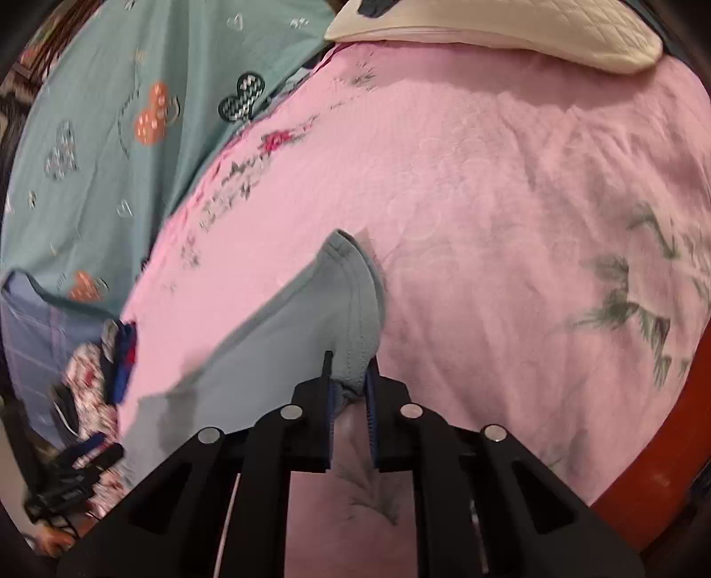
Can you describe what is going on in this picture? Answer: A black two-fingered gripper is holding the edge of a grey piece of cloth above a pink sheet with a floral print. A teal fabric with heart designs lies to the upper left, with more clothes or fabrics at the left edge. A cream quilted item, which looks like a pillow, is at the top.
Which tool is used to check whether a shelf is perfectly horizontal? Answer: A spirit level.
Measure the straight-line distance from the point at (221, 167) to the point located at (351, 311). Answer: 0.567 metres
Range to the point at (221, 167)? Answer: 0.528 metres
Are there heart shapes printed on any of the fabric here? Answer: Yes, there are.
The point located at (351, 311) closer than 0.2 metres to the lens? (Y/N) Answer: Y
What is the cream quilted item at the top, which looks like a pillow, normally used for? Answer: A pillow is normally used to support the head while resting or sleeping.
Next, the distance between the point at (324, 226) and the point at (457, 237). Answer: 0.117 metres
